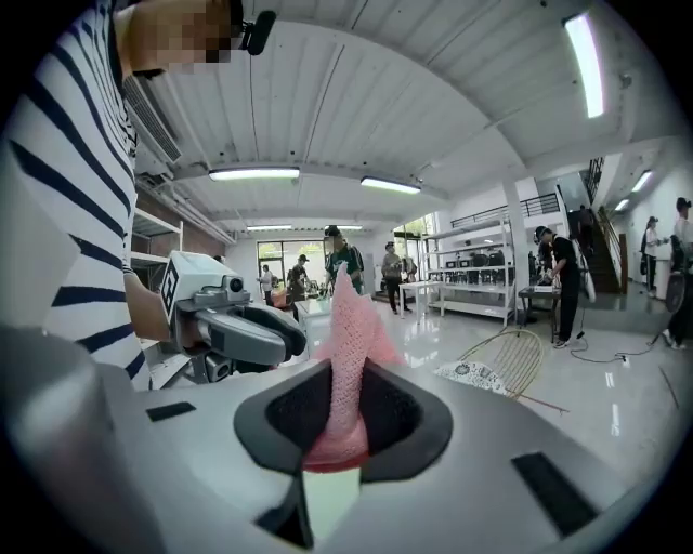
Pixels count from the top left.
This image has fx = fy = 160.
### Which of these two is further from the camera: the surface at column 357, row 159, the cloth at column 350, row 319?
the surface at column 357, row 159

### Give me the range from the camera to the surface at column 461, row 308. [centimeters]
296 cm

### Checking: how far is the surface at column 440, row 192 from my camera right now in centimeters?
306 cm

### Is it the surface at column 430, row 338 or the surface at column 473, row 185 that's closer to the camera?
the surface at column 430, row 338

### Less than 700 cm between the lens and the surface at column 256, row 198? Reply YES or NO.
YES

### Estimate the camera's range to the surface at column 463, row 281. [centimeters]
316 cm

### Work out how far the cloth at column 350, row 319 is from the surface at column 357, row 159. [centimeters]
280 cm

